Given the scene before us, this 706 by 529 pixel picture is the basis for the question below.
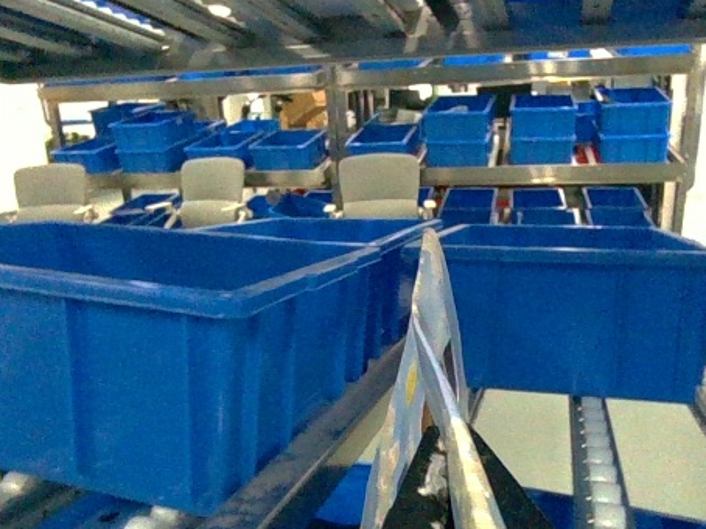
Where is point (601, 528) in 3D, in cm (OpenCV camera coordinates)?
(18.2, 19.4, 43.7)

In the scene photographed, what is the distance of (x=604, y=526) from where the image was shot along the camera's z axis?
440mm

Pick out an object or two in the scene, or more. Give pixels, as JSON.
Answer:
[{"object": "flower gift bag", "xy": [425, 329]}]

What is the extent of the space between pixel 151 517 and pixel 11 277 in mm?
198

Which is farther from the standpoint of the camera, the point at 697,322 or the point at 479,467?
the point at 697,322

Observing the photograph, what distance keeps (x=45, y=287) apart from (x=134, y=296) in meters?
0.076

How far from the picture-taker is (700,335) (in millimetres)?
685

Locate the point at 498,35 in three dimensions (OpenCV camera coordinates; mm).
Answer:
(233, -366, 1016)

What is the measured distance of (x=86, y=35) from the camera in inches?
45.64

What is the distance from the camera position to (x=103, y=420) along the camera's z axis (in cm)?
47.5

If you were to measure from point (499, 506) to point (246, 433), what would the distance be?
0.425m

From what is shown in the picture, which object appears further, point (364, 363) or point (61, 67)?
point (61, 67)

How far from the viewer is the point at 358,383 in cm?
70.2

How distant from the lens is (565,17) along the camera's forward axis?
97.8 centimetres

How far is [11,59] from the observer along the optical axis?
4.204 ft

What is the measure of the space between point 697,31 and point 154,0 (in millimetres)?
799

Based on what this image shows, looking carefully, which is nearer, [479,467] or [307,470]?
[479,467]

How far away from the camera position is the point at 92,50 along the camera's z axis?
1.231 metres
